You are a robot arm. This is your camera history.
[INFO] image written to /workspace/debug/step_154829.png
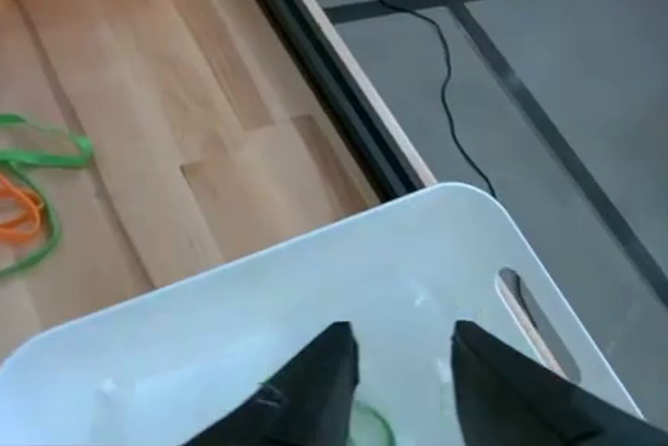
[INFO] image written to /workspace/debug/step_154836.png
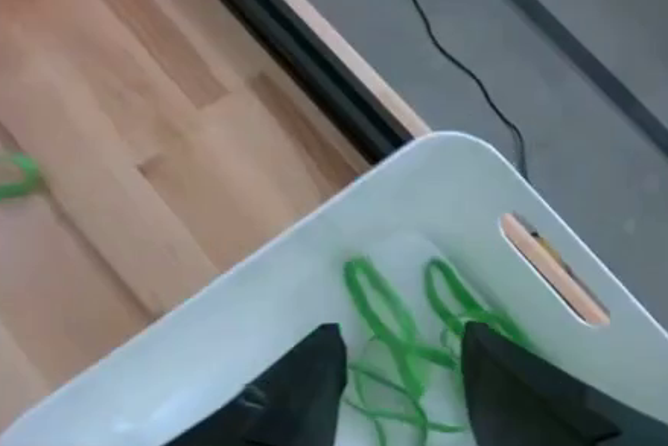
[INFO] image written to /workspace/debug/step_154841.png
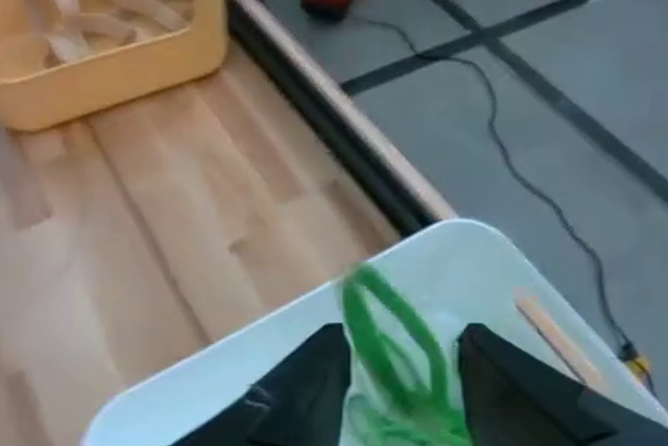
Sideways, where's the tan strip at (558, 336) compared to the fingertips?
right by 3.0 in

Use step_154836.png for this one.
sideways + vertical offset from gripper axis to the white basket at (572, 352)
right by 3.1 in; down by 2.1 in

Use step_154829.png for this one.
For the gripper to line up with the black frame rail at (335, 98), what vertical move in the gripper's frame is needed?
up by 1.7 in

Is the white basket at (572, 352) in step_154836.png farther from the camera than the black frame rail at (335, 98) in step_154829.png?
no

